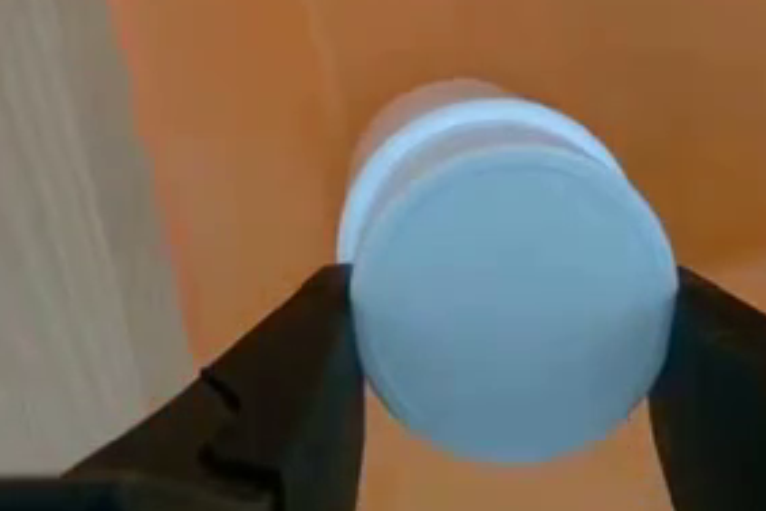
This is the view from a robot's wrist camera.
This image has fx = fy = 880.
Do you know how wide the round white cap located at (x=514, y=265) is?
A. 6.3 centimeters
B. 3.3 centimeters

B.

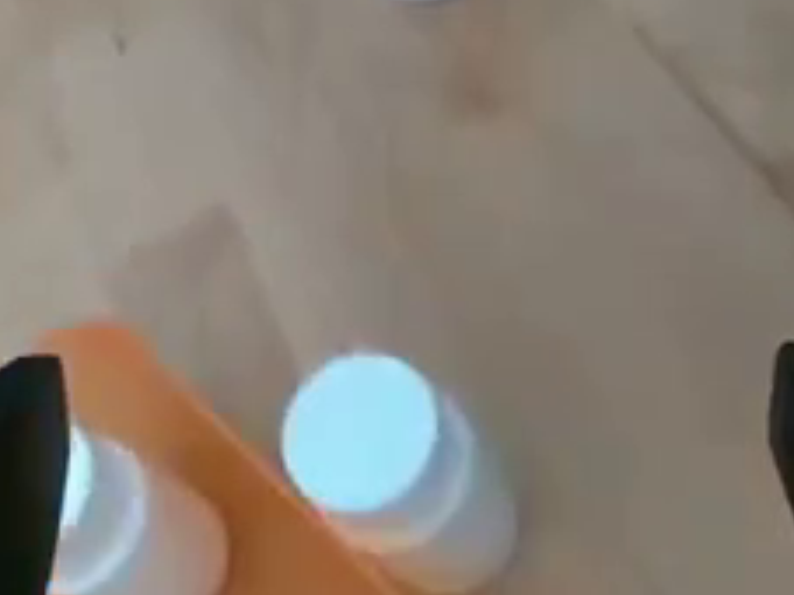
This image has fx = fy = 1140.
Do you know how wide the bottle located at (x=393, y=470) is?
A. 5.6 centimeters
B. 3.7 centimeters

B.

